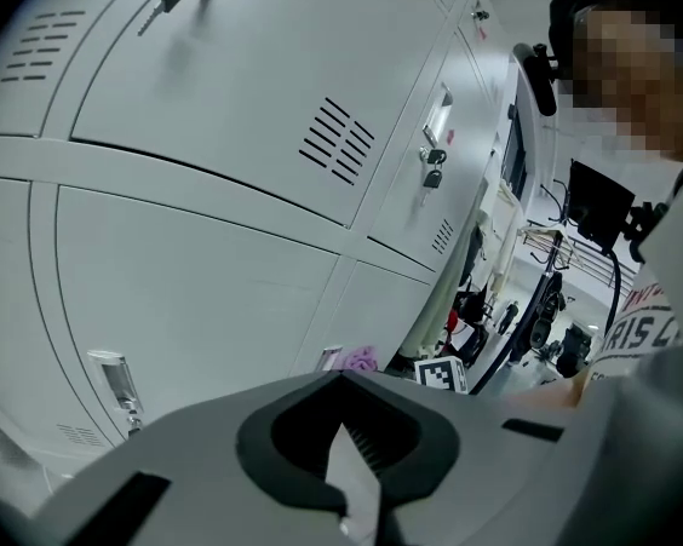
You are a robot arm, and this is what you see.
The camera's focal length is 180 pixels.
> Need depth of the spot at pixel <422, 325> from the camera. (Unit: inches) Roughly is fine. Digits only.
32
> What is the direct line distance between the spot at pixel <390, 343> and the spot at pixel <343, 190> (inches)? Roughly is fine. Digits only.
14
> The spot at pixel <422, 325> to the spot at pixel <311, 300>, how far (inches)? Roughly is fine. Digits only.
30
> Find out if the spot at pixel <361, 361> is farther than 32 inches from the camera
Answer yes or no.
no
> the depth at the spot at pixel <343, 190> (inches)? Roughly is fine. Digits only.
7
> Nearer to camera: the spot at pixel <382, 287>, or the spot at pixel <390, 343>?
spot at pixel <382, 287>
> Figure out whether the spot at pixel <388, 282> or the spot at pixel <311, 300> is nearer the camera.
spot at pixel <311, 300>
